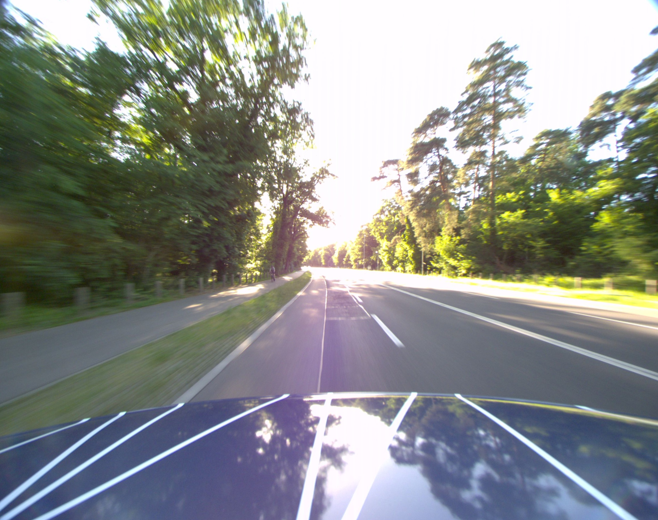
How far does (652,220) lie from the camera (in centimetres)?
2437

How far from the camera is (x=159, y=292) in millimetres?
10688

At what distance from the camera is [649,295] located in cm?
1124

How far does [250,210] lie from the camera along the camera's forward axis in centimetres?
2036

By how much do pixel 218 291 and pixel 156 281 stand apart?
453 centimetres

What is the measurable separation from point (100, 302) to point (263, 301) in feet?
19.7

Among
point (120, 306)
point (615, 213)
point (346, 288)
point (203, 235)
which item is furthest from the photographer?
point (615, 213)

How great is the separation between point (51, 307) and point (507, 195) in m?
45.6

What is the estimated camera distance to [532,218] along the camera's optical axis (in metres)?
29.7

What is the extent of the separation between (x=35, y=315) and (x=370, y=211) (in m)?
66.9

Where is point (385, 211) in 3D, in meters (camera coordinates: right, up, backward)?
(14.96, 12.79, -66.41)

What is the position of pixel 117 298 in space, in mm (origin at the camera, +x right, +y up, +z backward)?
(-8513, -1577, -10041)

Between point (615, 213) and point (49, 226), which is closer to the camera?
point (49, 226)

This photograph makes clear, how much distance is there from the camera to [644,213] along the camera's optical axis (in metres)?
22.5

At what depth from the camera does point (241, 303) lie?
11.5 m

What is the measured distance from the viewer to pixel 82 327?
22.2 feet

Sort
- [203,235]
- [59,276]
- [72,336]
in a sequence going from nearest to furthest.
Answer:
[72,336] → [59,276] → [203,235]

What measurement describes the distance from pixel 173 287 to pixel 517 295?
60.4 feet

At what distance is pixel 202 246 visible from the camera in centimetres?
1459

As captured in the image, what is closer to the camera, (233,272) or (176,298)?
(176,298)

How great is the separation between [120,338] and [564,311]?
42.5ft

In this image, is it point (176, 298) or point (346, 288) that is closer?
point (176, 298)

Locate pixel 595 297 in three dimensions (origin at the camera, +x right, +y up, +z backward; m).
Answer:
(10.96, -1.54, -10.07)
